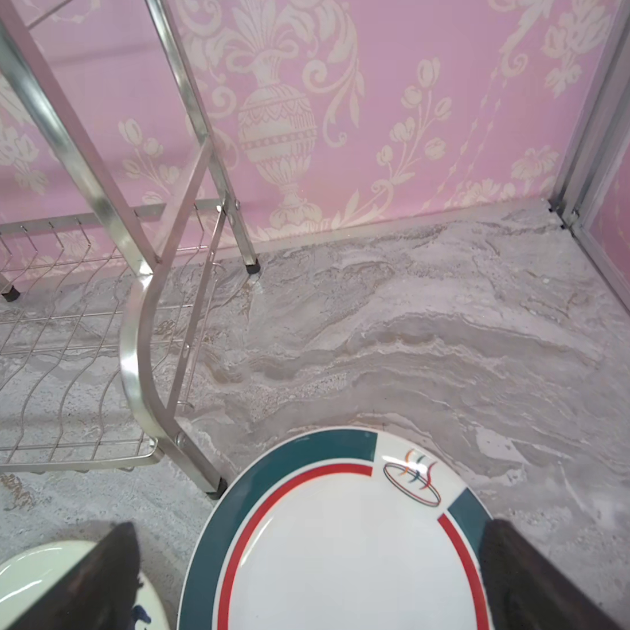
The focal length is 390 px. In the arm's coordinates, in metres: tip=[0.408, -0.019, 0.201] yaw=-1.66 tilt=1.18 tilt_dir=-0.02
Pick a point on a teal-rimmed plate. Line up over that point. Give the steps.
Teal-rimmed plate: at (349, 582)
Spot straight below the gripper: (356, 621)
Gap right in the picture ≈ -0.002 m
Gap up in the picture ≈ 0.020 m
Picture right, in the arm's axes = (cos(yaw), sin(yaw)) = (cos(-1.66), sin(-1.66)) = (-0.089, -0.996)
Picture up, in the arm's axes = (-sin(yaw), cos(yaw)) = (0.996, -0.089)
Move = gap right × picture right + gap up × picture up = -0.002 × (-0.089, -0.996) + 0.020 × (0.996, -0.089) = (0.020, 0.000) m
Target = tip + move = (0.408, -0.019) + (0.020, 0.000) = (0.428, -0.019) m
Distance to move = √(0.020² + 0.000²) = 0.02000 m
Lined up to begin with (within 0.02 m)? 0.02000 ≥ 0.02, so no
